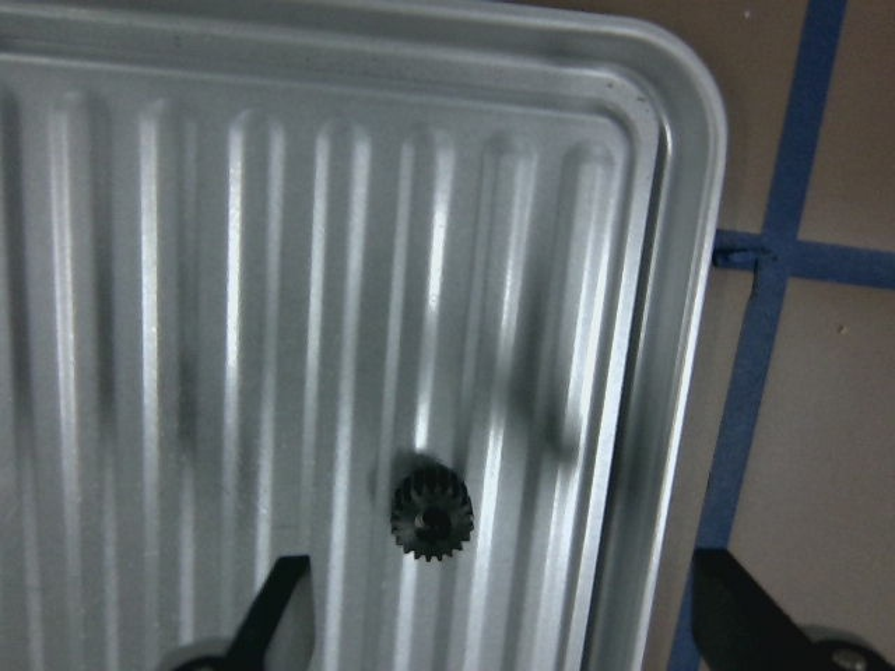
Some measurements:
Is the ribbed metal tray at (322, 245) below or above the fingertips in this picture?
above
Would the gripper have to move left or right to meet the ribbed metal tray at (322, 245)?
left
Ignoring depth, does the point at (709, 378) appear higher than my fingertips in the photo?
yes
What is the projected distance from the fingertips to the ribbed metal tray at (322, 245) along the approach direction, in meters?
0.009
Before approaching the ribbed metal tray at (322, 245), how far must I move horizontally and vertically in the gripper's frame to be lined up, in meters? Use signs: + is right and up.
[-0.043, 0.079]
